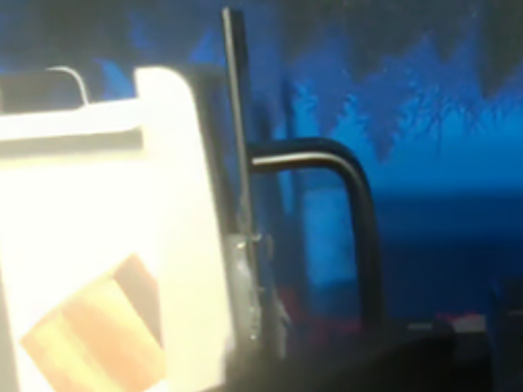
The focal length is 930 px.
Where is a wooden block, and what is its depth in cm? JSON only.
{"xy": [95, 351], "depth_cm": 24.1}
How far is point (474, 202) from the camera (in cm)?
37.8
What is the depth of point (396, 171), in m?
0.38
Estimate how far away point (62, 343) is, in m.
0.24
